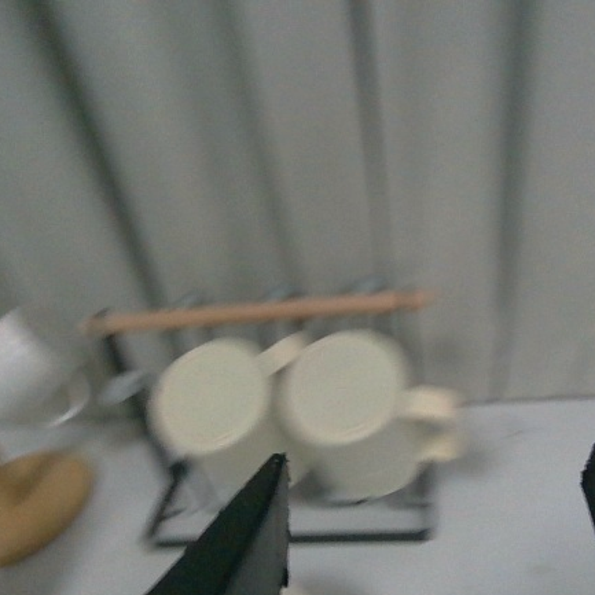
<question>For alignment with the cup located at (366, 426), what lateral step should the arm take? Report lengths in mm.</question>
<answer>Left 10 mm.</answer>
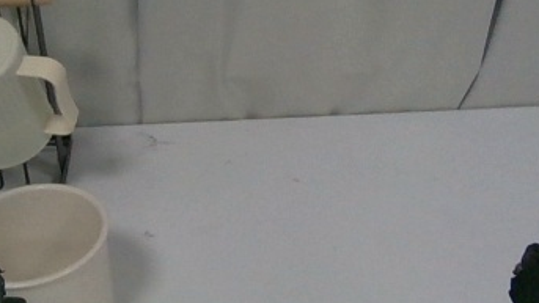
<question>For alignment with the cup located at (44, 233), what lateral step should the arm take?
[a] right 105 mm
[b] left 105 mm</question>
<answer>[b]</answer>
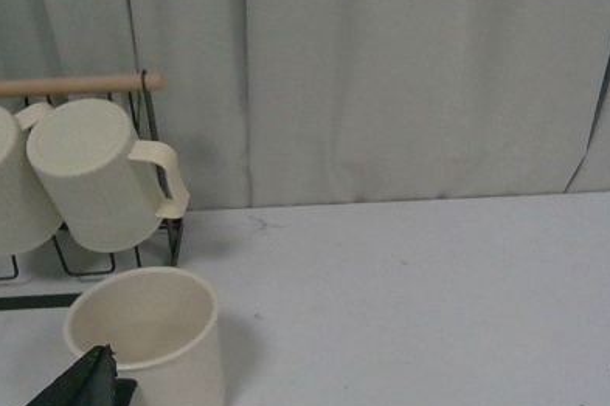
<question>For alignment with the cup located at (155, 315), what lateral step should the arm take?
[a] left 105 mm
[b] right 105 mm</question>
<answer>[a]</answer>
